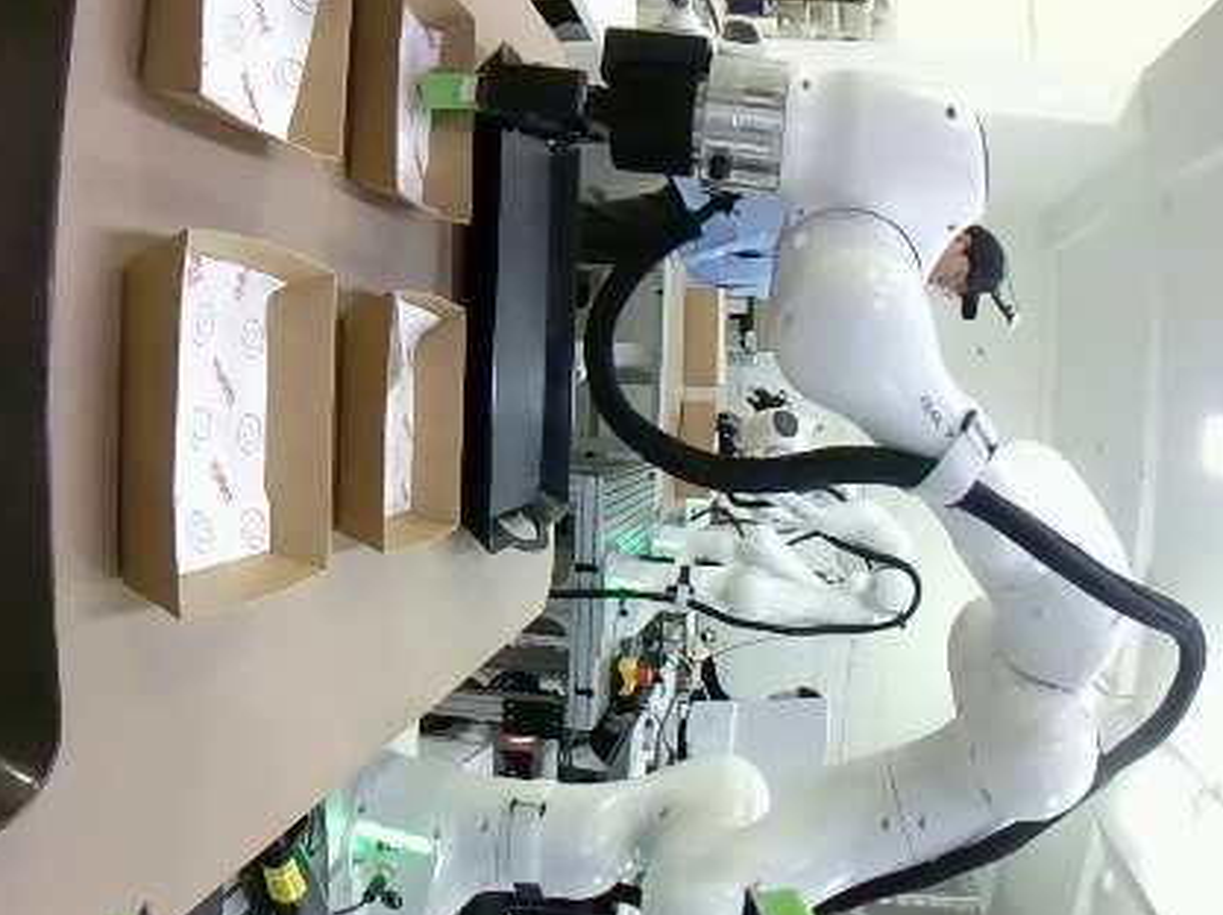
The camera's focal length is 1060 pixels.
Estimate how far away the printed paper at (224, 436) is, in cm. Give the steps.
True span ≈ 13.0 cm
Opposite edges: (217, 563), (234, 264)
Span in pixels = √((234 − 217)² + (563 − 264)²) = 299 px
Depth = focal length × true span / span in pixels = 1060 × 13.0 / 299 = 46.1 cm
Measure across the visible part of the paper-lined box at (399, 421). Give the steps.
True span ≈ 15.6 cm
Opposite edges: (396, 547), (404, 292)
Span in pixels = √((404 − 396)² + (547 − 292)²) = 255 px
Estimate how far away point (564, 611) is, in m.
2.728
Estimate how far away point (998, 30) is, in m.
3.705
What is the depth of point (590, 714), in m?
2.757
